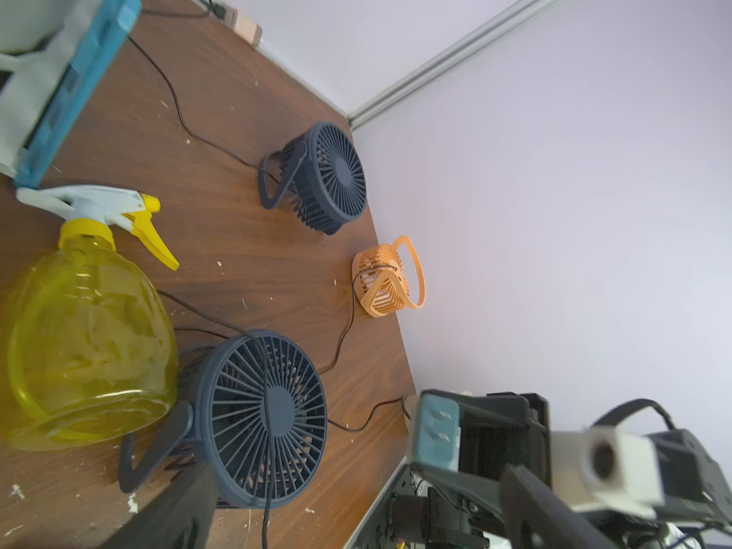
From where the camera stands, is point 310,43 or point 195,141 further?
point 310,43

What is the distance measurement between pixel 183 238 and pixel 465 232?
554 millimetres

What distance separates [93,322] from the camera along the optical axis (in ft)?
0.55

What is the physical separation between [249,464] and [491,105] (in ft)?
2.37

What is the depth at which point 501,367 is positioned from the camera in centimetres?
65.3

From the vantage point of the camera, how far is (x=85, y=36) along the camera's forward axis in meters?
0.16

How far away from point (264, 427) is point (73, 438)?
0.361 ft

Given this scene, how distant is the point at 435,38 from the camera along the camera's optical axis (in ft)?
2.13

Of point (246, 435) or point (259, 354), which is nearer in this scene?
point (246, 435)

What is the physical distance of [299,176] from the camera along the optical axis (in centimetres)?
41.6

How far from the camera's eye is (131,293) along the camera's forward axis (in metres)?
0.19

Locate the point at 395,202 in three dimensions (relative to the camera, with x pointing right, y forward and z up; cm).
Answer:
(6.9, 76.3, 15.9)

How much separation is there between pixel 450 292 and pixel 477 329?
94mm

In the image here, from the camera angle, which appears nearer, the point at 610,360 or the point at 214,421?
the point at 214,421

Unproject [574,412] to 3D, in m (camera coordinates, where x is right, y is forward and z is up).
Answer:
(0.397, 0.589, -0.249)

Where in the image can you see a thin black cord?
(346,328)

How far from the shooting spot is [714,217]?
0.51 metres

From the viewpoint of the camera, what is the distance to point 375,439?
49.9cm
